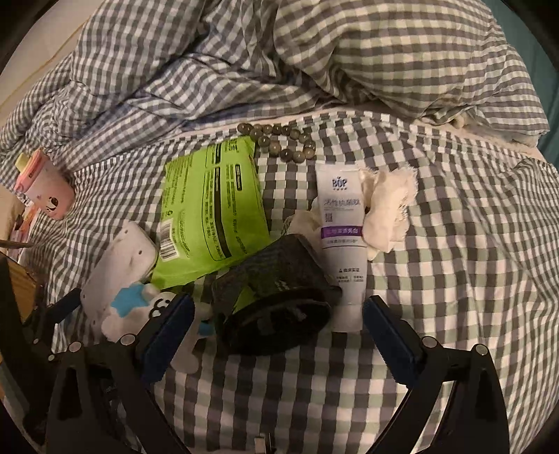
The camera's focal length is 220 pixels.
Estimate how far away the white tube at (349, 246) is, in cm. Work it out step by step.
Actual size ≈ 2.8 cm
Edge pixels: (322, 248), (366, 245)
Apparent size = √((366 - 322)² + (248 - 245)²) = 44 px
Depth = focal length · actual size / apparent size = 220 · 2.8 / 44 = 14.0 cm
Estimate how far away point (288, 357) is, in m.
0.118
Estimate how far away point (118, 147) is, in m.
0.262
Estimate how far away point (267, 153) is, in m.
0.205
